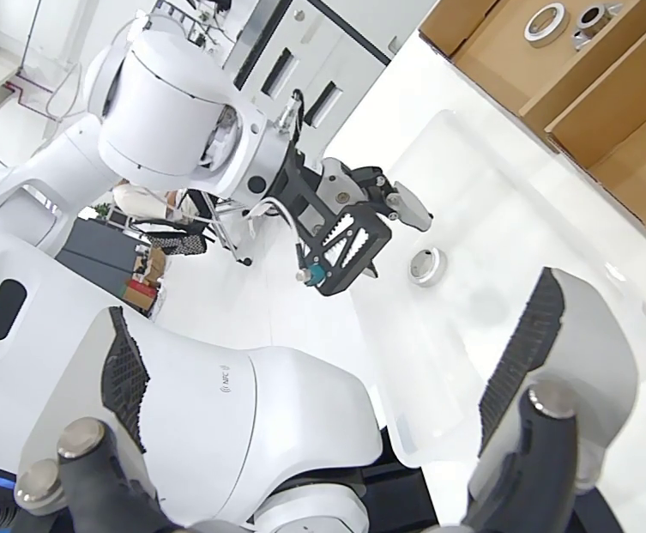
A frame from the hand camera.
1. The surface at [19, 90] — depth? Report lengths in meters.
6.323 m
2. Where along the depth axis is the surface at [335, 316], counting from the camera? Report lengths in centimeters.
176.3 cm
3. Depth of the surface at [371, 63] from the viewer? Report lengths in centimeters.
101.9 cm
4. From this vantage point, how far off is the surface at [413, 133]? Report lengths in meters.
0.642 m
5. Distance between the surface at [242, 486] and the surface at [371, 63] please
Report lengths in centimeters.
95.9 cm
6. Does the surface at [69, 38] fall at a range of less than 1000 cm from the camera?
yes
